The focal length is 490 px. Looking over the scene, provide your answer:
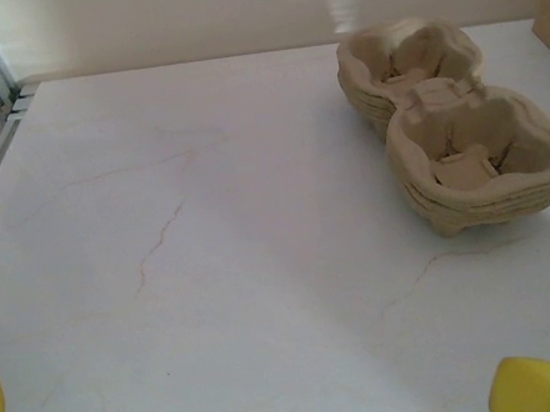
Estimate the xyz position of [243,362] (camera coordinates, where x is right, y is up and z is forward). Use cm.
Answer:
(-2.2, -10.5, 32.9)

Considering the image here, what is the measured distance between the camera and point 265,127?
18.89 inches

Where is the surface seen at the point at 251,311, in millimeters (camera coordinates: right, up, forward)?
(-17, -76, 353)

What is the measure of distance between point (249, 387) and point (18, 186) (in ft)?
1.031

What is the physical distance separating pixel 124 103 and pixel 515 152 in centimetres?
39.0

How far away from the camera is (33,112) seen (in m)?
0.548

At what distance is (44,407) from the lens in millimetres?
321

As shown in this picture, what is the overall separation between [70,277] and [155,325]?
91mm

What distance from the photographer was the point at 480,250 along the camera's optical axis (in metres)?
0.366

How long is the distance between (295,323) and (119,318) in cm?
13.1

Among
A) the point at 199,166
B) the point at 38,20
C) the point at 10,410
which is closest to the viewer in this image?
the point at 10,410

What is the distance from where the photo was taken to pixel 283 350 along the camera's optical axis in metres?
0.332

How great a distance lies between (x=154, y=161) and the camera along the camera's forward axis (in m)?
0.468

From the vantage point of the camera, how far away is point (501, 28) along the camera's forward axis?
541 mm

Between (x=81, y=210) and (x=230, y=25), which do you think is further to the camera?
(x=230, y=25)

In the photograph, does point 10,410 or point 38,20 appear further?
point 38,20

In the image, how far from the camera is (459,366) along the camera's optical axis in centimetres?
31.3

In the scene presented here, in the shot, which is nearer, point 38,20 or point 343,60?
point 343,60

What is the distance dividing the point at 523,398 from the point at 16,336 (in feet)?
1.205

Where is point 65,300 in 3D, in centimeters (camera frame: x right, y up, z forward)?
(-16.5, -7.5, 37.6)

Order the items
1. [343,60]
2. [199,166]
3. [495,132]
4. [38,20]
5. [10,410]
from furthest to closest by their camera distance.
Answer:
[38,20], [199,166], [343,60], [495,132], [10,410]

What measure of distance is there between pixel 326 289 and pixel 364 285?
0.027 m

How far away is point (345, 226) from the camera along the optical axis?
0.393m
